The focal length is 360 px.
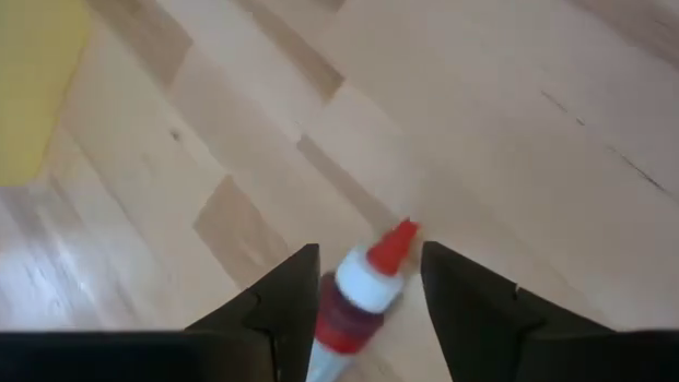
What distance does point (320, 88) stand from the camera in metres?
0.180

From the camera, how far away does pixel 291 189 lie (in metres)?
0.191

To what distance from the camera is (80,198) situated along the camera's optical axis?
0.278m

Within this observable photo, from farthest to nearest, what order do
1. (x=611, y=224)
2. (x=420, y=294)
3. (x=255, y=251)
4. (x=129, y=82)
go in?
(x=129, y=82), (x=255, y=251), (x=420, y=294), (x=611, y=224)

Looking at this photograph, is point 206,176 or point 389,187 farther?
point 206,176

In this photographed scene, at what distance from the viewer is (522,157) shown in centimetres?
14.2

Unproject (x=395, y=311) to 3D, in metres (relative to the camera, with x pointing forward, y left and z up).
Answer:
(0.170, -0.027, -0.058)

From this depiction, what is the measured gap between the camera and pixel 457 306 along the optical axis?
8.0 centimetres

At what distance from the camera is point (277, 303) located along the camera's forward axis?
67 millimetres

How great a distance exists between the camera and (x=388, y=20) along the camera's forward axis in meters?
0.163

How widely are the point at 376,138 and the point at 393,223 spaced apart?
0.041 metres

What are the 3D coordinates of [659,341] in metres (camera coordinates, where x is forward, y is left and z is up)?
(0.035, -0.032, -0.015)

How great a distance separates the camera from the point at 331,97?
178 mm

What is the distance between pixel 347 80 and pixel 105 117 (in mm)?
193

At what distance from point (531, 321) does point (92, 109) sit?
309 millimetres

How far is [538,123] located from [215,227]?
0.180 metres

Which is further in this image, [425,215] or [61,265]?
[61,265]

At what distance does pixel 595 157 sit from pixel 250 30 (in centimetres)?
17.7

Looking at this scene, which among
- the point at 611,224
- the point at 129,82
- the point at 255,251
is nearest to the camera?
the point at 611,224

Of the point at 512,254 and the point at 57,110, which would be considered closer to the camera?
the point at 512,254

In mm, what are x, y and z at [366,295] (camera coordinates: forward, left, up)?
(144, -11, -43)

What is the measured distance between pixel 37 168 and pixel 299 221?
267 mm

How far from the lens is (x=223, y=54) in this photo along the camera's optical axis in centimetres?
20.6
